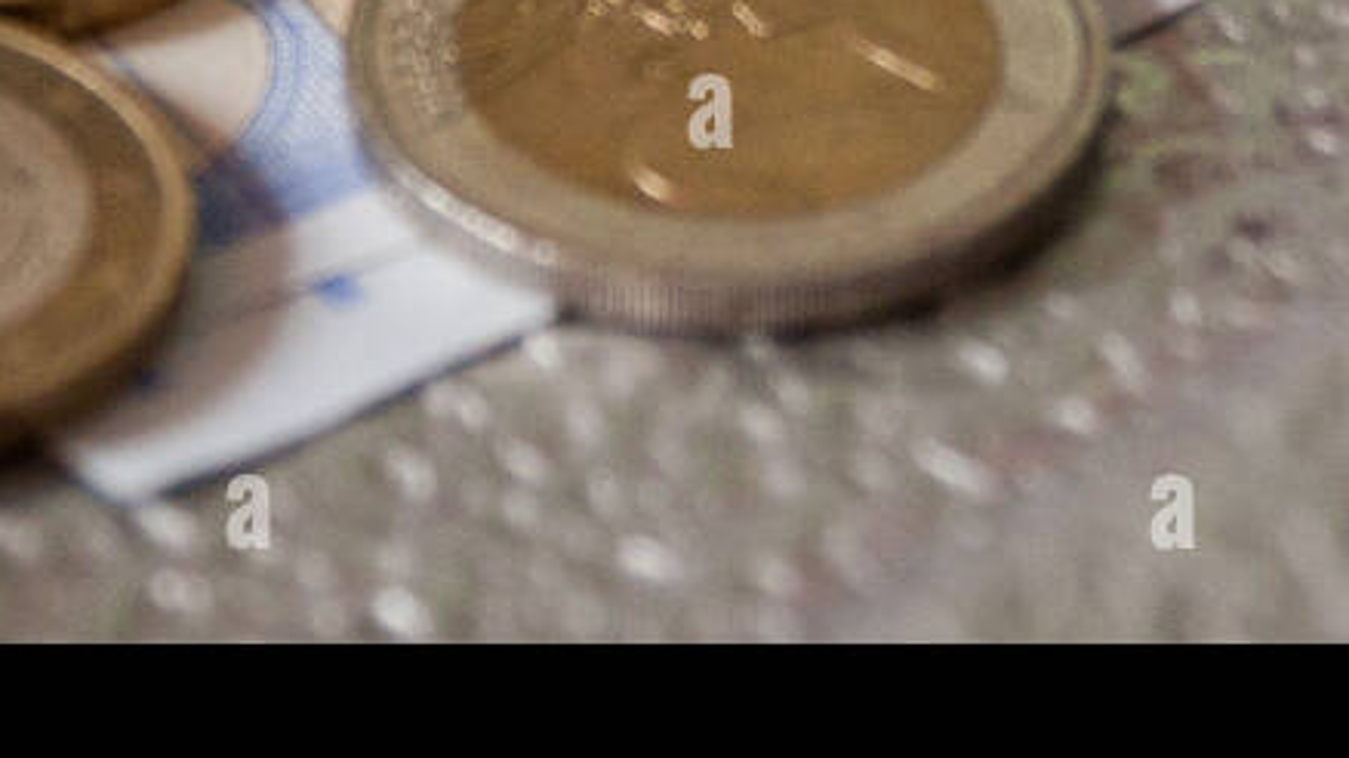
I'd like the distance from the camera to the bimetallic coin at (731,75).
224 millimetres
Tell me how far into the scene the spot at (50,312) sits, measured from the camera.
215 millimetres
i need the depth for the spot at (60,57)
223 millimetres
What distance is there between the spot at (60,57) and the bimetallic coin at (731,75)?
22 millimetres
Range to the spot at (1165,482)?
205 millimetres
